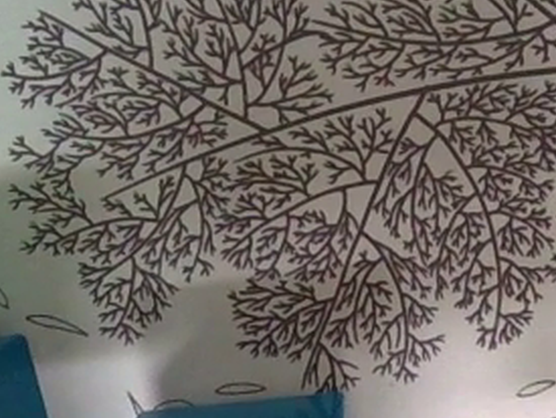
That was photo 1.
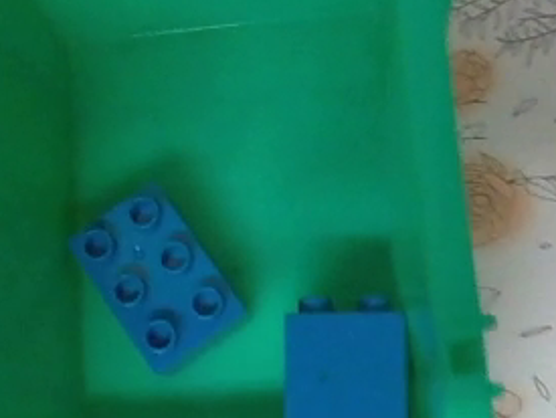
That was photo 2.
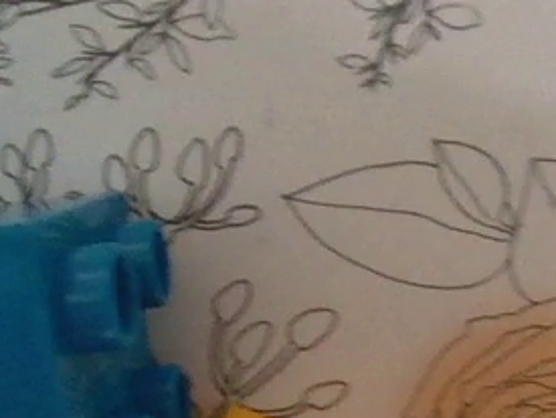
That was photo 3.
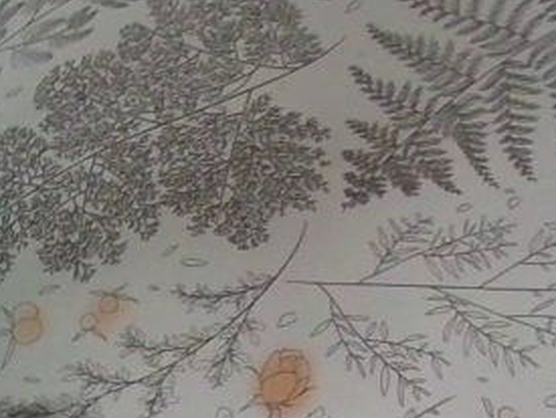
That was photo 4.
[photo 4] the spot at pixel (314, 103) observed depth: 293 millimetres
